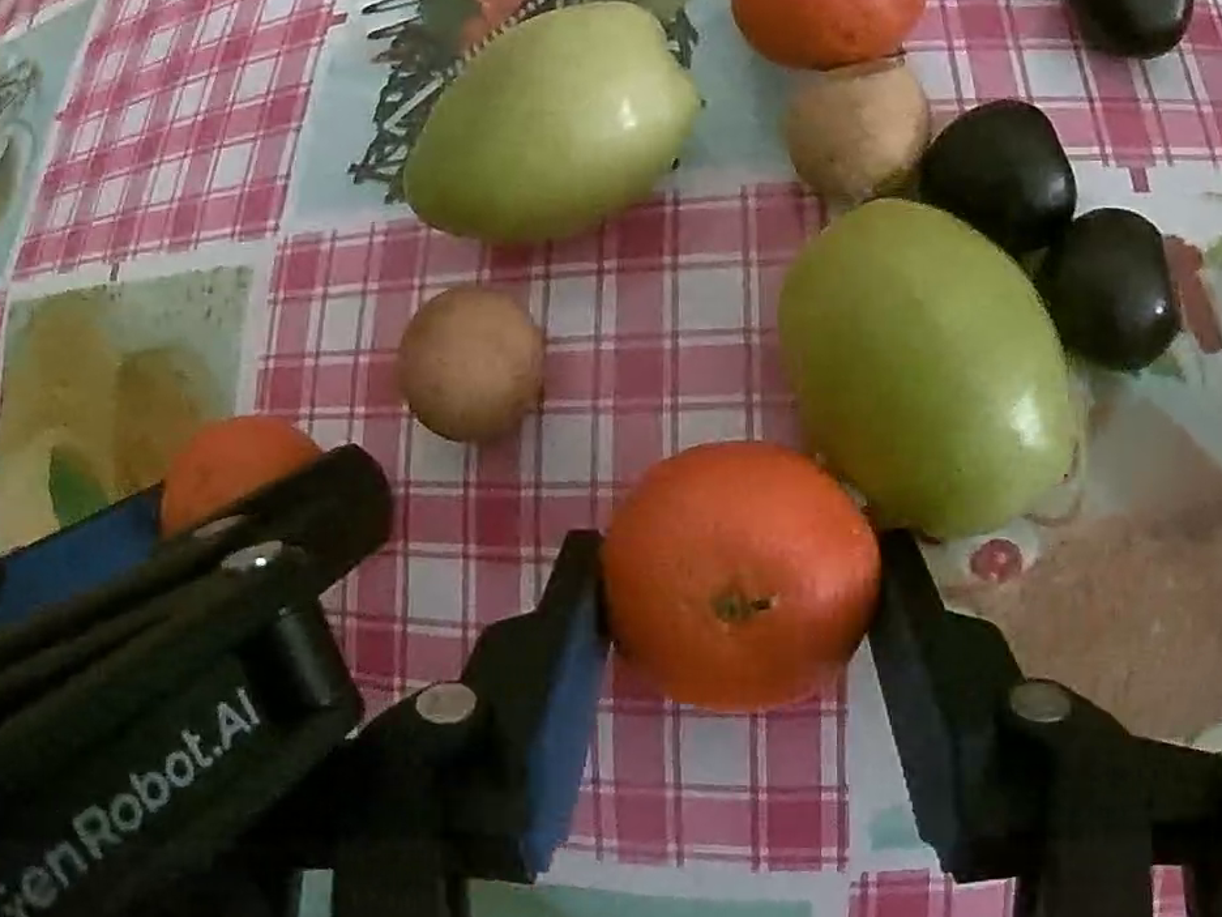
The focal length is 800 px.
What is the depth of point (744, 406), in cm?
13.7
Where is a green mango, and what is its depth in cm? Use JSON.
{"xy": [919, 349], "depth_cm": 10.1}
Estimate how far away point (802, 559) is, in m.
0.098
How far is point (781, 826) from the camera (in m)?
0.116
